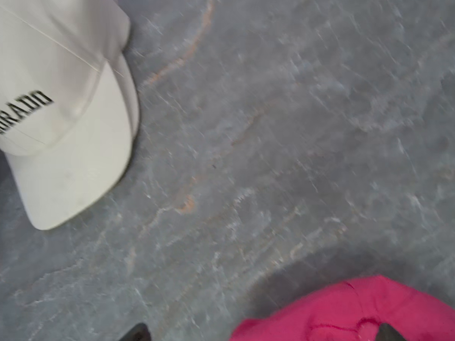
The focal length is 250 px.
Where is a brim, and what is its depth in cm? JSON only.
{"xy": [66, 177], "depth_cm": 26.6}
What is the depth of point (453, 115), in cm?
19.1
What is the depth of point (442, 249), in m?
0.177
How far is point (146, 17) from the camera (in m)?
0.312
